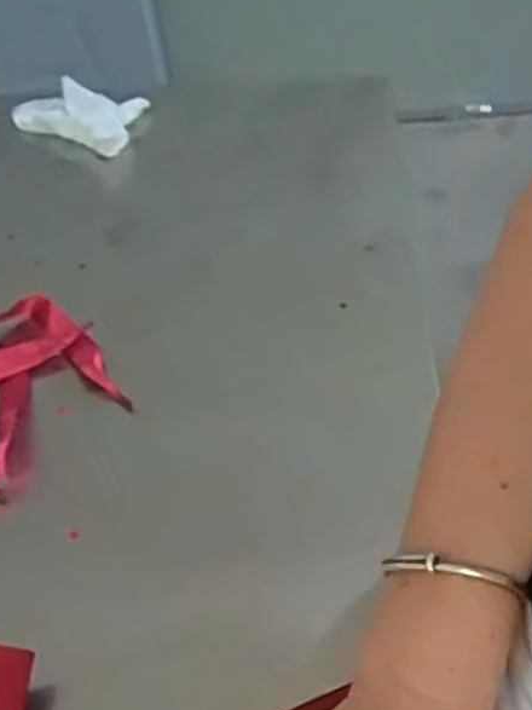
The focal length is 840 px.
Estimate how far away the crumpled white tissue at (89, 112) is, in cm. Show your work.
Opposite edges: (16, 105), (129, 142)
Actual size ≈ 10.2 cm
Size in pixels = √((129 − 16)² + (142 − 105)²) = 119 px
Depth = focal length × actual size / size in pixels = 840 × 10.2 / 119 = 72.0 cm
